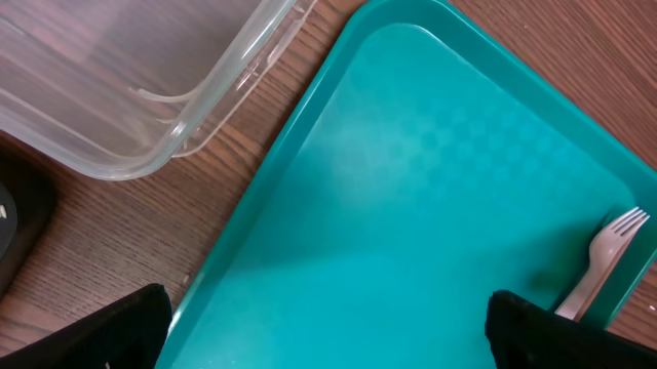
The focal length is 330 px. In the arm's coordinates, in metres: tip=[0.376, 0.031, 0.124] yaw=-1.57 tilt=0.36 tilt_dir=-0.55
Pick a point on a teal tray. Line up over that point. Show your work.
Teal tray: at (438, 188)
Where the gripper would land: (290, 207)
Gap right in the image ≈ 0.104 m
Gap up in the image ≈ 0.011 m
Image right, in the arm's axes = (cos(yaw), sin(yaw)) = (cos(-1.57), sin(-1.57)) = (0.001, -1.000)
Image up, in the arm's axes = (-sin(yaw), cos(yaw)) = (1.000, 0.001)
Move = gap right × image right + gap up × image up = 0.104 × (0.001, -1.000) + 0.011 × (1.000, 0.001) = (0.011, -0.104) m
Target = tip + move = (0.376, 0.031) + (0.011, -0.104) = (0.387, -0.073) m
Length of the move = √(0.011² + (-0.104)²) = 0.105 m
Lined up to begin with (within 0.02 m)? 0.105 ≥ 0.02, so no
